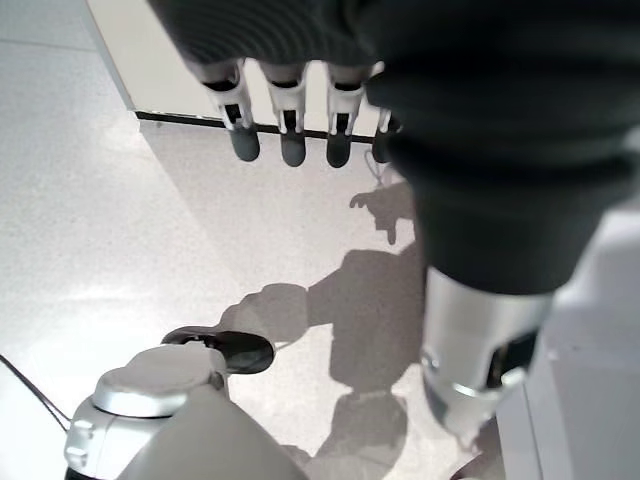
<question>In terms of distance to the camera, which is greater: the surface at x=352, y=217 or the surface at x=68, y=333?</question>
<answer>The surface at x=352, y=217, by depth.</answer>
<question>Camera-to-surface at x=256, y=245 range?</question>
<answer>Depth: 62.8 centimetres.</answer>
<question>camera to the surface at x=16, y=255 distance pls</question>
<answer>53.4 centimetres from the camera.</answer>
